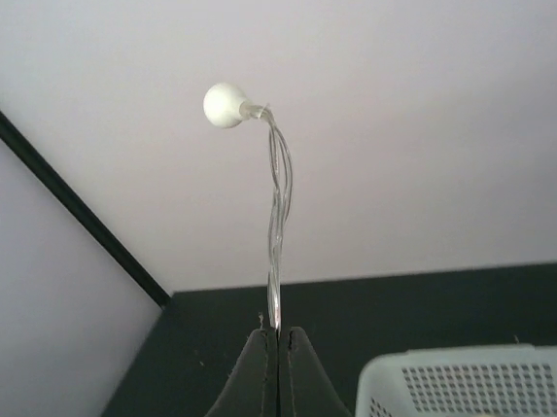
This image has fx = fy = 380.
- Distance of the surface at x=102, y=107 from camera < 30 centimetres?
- No
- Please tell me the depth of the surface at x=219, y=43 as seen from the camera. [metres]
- 0.532 metres
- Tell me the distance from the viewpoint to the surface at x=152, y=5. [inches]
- 20.6 inches
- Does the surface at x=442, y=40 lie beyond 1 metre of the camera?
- No
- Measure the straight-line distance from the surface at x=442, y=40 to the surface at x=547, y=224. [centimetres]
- 32.6 centimetres
